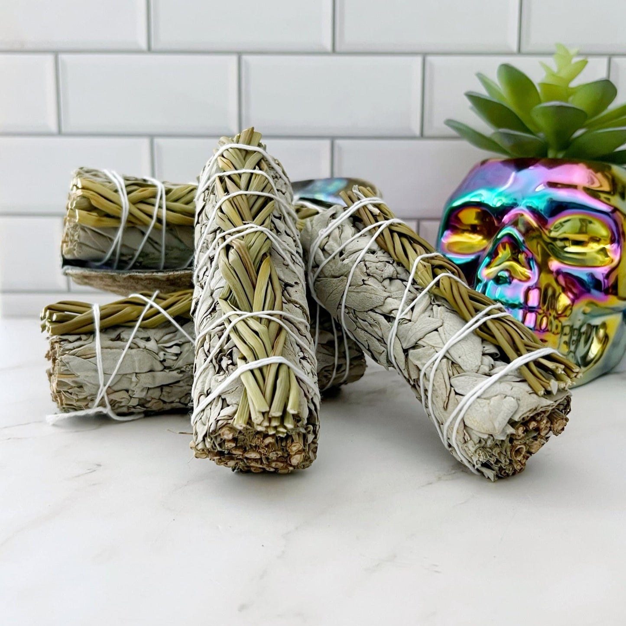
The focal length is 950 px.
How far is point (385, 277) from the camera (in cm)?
29.6
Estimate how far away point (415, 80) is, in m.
0.420
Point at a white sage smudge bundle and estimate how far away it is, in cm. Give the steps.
Position in the image: (251, 316)
Opposite edges: (241, 133), (258, 471)
Apparent size = sqrt((258 - 241)^2 + (471 - 133)^2) = 338 px
Actual size ≈ 9.8 cm
Distance = focal length * actual size / apparent size = 950 * 9.8 / 338 = 27.5 cm
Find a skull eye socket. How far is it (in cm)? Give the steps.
Position in the image: (581, 241)
Opposite edges: (548, 231), (609, 250)
Apparent size = sqrt((609 - 548)^2 + (250 - 231)^2) = 64 px
Actual size ≈ 2.2 cm
Distance = focal length * actual size / apparent size = 950 * 2.2 / 64 = 32.7 cm
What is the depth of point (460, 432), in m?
0.270
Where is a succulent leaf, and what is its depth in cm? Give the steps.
Position in the image: (496, 112)
Opposite edges: (465, 94), (529, 131)
Apparent size = sqrt((529 - 465)^2 + (131 - 94)^2) = 74 px
Actual size ≈ 2.8 cm
Distance = focal length * actual size / apparent size = 950 * 2.8 / 74 = 35.9 cm
